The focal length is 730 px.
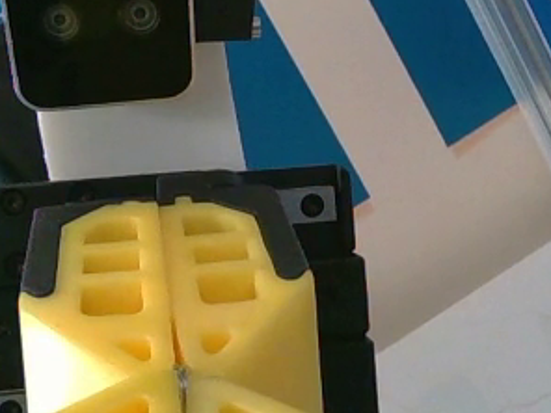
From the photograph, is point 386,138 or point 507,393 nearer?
point 507,393

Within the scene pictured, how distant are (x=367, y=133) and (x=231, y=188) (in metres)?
0.701

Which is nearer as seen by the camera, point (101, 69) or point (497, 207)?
point (101, 69)

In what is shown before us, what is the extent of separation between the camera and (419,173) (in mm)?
873

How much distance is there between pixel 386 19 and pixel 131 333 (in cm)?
76.8

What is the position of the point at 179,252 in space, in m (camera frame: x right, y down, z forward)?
(-0.018, 0.008, 0.135)

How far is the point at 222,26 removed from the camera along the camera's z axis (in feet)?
0.552

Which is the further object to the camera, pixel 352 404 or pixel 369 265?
pixel 369 265

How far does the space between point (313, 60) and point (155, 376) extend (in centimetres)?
75.1

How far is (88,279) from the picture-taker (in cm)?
12.4

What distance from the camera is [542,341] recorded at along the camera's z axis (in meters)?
0.715

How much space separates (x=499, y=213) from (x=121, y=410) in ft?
2.870

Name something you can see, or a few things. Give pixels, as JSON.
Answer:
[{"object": "keyring", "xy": [179, 376]}]

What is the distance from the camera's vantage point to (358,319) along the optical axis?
18.5cm

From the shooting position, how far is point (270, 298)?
4.74 inches

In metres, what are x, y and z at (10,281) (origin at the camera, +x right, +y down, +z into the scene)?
(-0.062, 0.018, 0.167)

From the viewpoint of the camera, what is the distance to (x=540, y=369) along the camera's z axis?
0.682 metres

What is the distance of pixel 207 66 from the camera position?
175 mm
